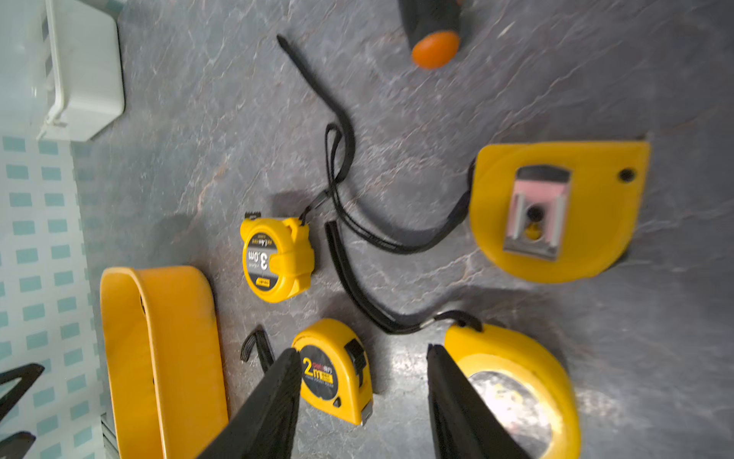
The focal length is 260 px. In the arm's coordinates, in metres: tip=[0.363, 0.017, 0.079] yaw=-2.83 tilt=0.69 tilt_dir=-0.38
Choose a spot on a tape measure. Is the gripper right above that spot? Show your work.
Tape measure: at (279, 252)
Where the gripper would land: (426, 308)
Gap right in the picture ≈ -0.095 m
Gap up in the picture ≈ 0.026 m
Picture right, in the arm's axes = (cos(yaw), sin(yaw)) = (cos(-2.83), sin(-2.83)) = (-0.952, -0.307)
Picture up, in the arm's axes = (-sin(yaw), cos(yaw)) = (0.307, -0.952)
Move = gap right · picture right + gap up · picture up = -0.095 · (-0.952, -0.307) + 0.026 · (0.307, -0.952) = (0.098, 0.004) m
New position = tip + move = (0.363, 0.017) + (0.098, 0.004) = (0.461, 0.021) m
Length of the move = √(0.098² + 0.004²) = 0.098 m
Lined up (within 0.02 m)? 0.098 ≥ 0.02, so no
